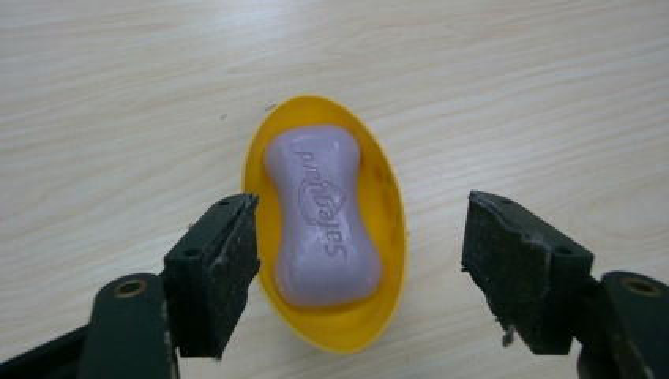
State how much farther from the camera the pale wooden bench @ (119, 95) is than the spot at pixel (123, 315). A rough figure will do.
Just about 181 millimetres.
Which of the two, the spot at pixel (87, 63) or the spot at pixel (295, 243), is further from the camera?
Probably the spot at pixel (87, 63).
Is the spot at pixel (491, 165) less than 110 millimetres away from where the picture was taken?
No
